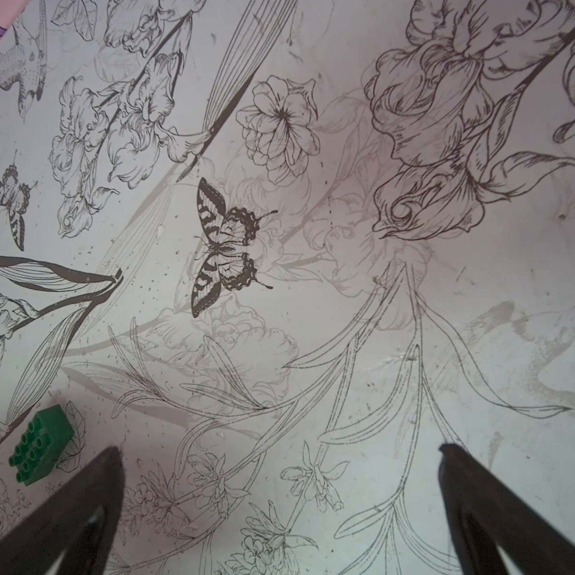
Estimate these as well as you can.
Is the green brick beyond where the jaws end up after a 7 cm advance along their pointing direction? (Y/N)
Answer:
Y
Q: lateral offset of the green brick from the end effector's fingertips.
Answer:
About 20.3 cm to the left, I think.
